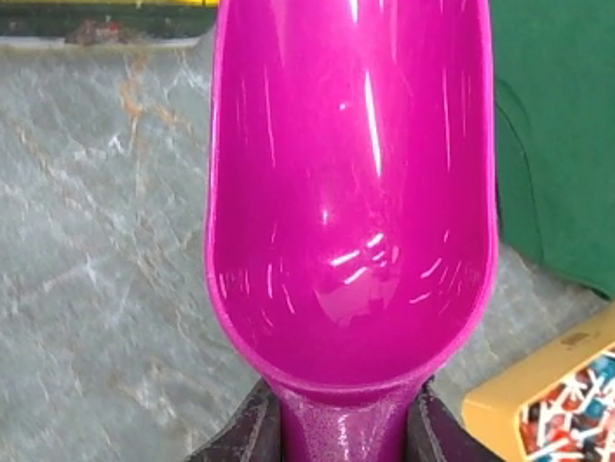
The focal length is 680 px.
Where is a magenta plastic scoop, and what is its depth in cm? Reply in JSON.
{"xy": [352, 237], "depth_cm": 14.5}
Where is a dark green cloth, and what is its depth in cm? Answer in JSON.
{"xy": [612, 84], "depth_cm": 46.2}
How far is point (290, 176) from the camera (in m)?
0.147
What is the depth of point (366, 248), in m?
0.144
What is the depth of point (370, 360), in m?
0.129
